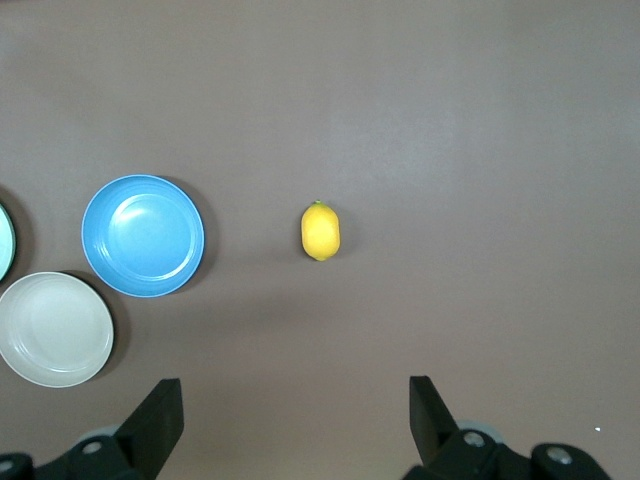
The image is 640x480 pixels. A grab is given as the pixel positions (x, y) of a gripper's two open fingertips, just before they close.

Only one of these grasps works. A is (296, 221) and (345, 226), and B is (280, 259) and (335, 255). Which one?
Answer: A

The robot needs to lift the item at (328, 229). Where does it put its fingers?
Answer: [[295, 231], [345, 231]]

